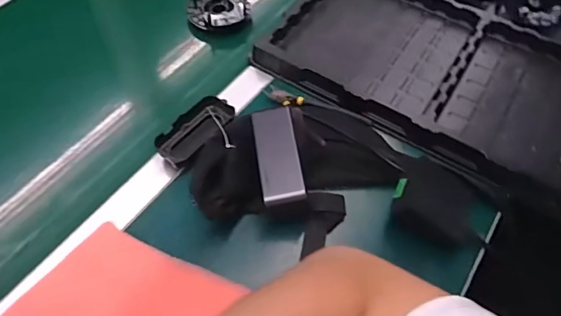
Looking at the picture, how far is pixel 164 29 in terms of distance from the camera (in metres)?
1.079

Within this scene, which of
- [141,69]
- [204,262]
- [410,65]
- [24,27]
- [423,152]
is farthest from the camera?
[141,69]

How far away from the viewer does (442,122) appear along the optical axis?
60.9 centimetres

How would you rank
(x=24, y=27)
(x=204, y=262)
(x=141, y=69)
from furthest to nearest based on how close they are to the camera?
(x=141, y=69), (x=24, y=27), (x=204, y=262)

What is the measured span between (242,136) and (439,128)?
0.265m

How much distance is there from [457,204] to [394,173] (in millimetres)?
79

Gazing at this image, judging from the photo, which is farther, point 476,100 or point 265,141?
point 476,100

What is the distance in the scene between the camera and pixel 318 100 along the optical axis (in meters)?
0.624

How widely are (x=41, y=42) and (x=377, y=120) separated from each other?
745 millimetres

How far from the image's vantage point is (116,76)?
1088 millimetres

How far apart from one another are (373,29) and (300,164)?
1.066 feet

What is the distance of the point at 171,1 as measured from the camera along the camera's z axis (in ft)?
3.467

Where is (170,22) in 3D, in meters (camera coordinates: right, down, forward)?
(-0.264, -0.327, 1.079)

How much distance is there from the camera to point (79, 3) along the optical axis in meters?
0.945

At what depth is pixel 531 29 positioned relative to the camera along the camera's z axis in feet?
2.272

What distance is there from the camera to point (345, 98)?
62.0 cm

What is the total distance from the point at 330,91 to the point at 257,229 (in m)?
0.225

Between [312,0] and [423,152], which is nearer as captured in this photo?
[423,152]

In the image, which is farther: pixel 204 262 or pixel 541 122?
pixel 541 122

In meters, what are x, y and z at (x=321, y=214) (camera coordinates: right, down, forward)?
(0.048, 0.065, 0.519)

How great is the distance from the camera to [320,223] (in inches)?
20.33

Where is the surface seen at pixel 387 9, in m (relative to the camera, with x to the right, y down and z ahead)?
(0.176, -0.245, 0.738)

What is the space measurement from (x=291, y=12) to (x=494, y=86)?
0.318 m
